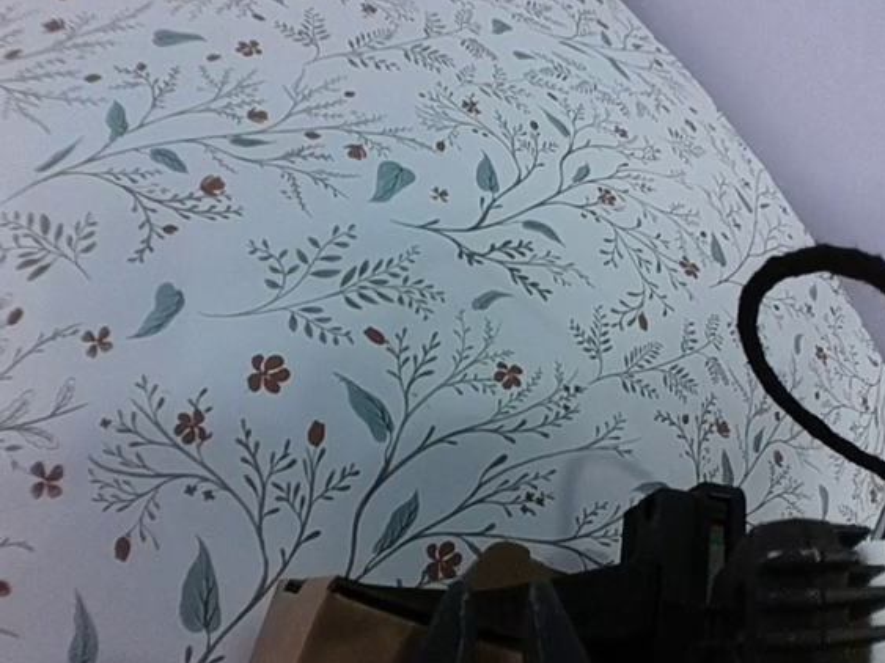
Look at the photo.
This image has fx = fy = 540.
From the hand's current position, the floral cloth @ (x=382, y=249) is to the left.
From the hand's current position, the cardboard @ (x=334, y=654) is to the left.
Looking down the gripper's axis, the fingertips are behind the floral cloth @ (x=382, y=249) by 17.2 centimeters.
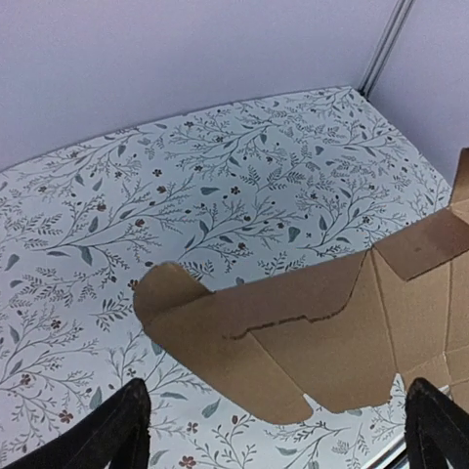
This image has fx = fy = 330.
From the hand's current position, the box @ (x=440, y=303) is to the right.
Looking down the gripper's axis, the fingertips are behind the box @ (x=440, y=303) by 11.1 centimeters.
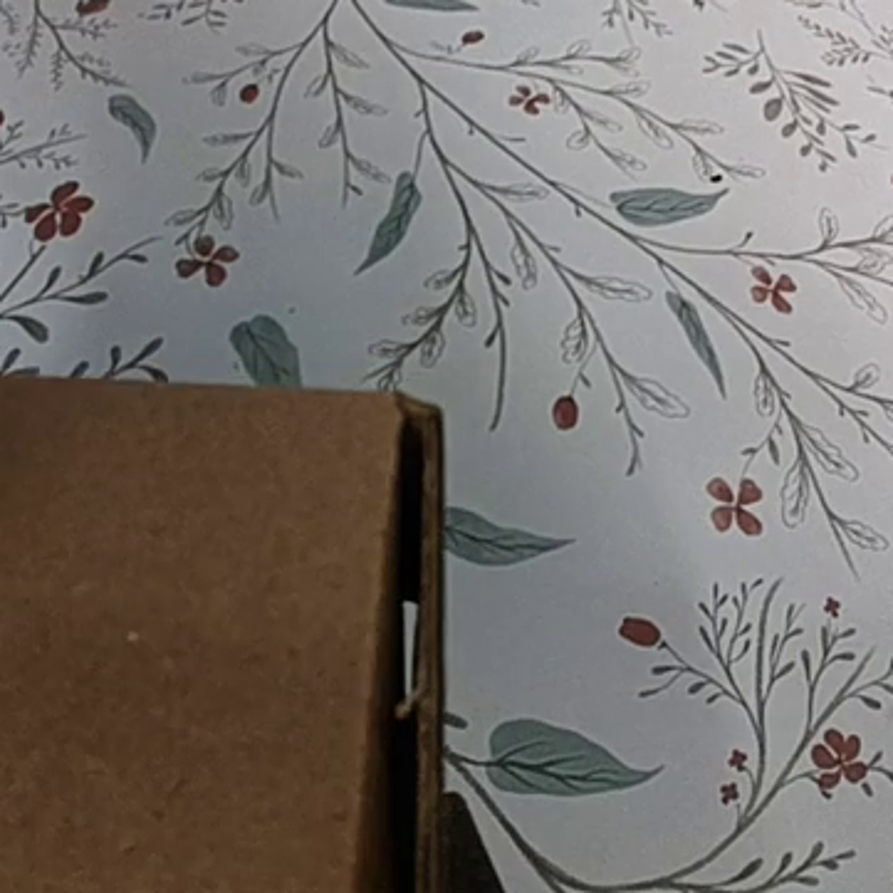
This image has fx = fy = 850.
From the hand's current position, the floral cloth @ (x=713, y=144) is to the right.
Looking down the gripper's axis, the fingertips are behind the floral cloth @ (x=713, y=144) by 17.0 centimeters.
